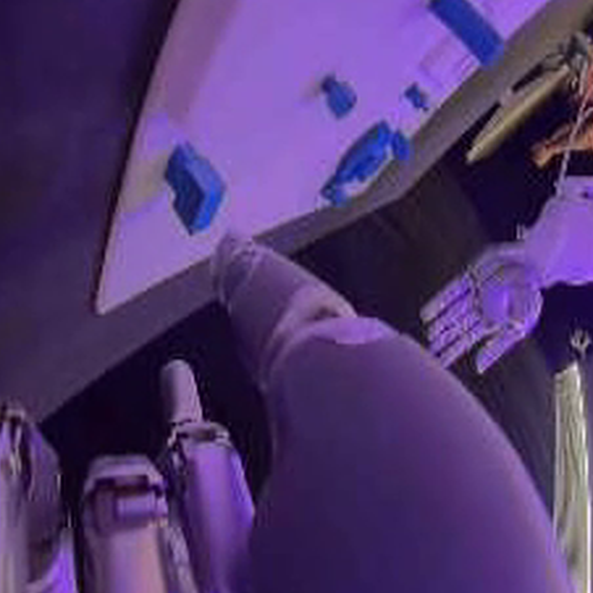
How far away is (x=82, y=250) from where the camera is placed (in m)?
0.150

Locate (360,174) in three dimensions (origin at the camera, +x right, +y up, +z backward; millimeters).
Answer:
(59, 92, -332)

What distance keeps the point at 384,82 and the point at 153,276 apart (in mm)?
185

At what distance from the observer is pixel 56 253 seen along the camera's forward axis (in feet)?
0.444

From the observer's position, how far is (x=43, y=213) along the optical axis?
0.377ft

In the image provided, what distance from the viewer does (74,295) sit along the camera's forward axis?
6.59 inches

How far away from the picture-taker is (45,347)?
6.86 inches

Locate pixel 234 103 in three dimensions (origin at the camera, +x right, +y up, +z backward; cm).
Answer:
(-2.4, 6.3, -13.9)

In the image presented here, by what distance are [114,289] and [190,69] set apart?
118mm

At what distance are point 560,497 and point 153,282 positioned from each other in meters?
2.509

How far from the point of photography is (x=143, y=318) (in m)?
0.265

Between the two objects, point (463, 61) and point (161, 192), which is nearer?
point (161, 192)

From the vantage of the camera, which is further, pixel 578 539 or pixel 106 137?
pixel 578 539

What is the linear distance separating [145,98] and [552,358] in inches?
145.18

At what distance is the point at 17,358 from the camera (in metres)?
0.155

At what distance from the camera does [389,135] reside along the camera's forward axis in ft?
1.042

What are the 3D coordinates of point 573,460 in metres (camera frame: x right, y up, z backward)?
(1.897, -0.750, -1.880)

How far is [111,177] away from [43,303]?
0.205ft

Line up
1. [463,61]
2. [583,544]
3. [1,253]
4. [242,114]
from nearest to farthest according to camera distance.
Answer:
1. [1,253]
2. [242,114]
3. [463,61]
4. [583,544]

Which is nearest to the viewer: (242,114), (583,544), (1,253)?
(1,253)

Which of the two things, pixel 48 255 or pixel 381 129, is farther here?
pixel 381 129

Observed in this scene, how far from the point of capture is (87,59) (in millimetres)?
90

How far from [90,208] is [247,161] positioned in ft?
0.291
